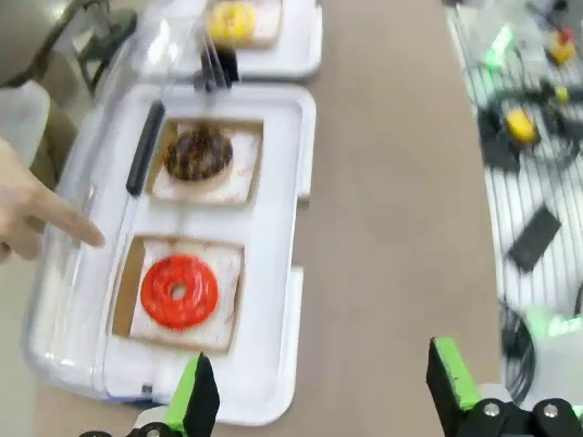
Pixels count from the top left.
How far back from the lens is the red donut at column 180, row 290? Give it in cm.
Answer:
44.4 cm.
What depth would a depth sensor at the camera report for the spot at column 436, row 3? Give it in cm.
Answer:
71.0 cm.
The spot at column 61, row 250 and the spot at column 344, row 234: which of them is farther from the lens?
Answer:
The spot at column 344, row 234.
